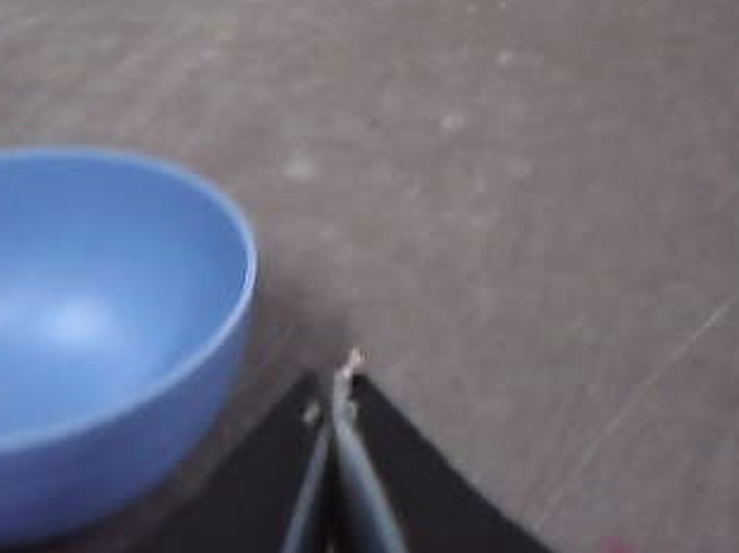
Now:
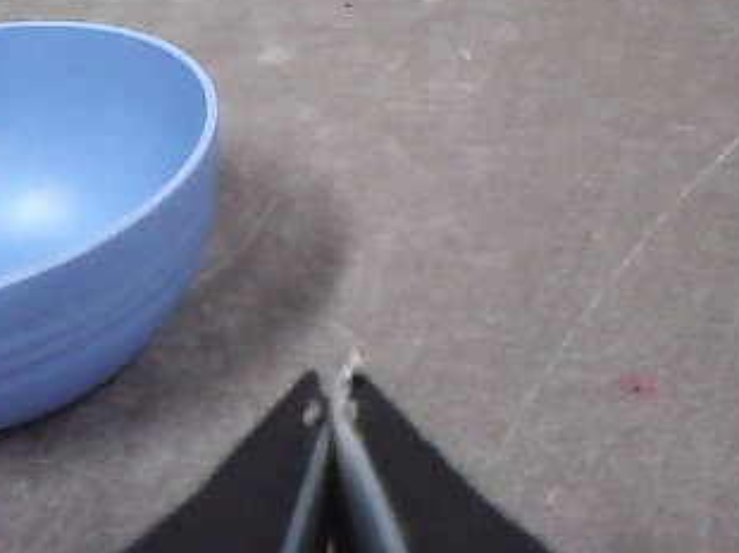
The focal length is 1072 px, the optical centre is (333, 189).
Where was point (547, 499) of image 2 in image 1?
out of view
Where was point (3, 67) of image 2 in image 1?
[59, 187]
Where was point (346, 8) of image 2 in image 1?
[371, 126]
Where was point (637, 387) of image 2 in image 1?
[618, 552]
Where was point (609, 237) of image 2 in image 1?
[602, 394]
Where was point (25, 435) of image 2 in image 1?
[55, 545]
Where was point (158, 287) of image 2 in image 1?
[193, 427]
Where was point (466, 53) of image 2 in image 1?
[480, 186]
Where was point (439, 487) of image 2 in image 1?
on the gripper
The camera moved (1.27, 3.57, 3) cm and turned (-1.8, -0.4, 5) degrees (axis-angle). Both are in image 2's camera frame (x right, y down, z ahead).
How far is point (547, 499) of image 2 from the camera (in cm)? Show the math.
Same point in image 1: out of view, so can't triangulate
Estimated depth ≈ 26.1 cm
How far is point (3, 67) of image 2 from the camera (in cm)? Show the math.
Same point in image 1: (59, 187)
Lens distortion: small
Without the rotation = (59, 187) rotated by (1.8, 0.4, -5) degrees = (66, 177)
Parallax in y = 177 - 67 = 110 px
Pixels from centre = 177 - 189 = -12 px
Depth = (focal length · move down - pixels from centre · move ahead) / parallax = (1072 · 3.57 - (-12) · 3) / 110 = (3827.04 - (-36)) / 110 = 3863.04 / 110 = 35.1 cm
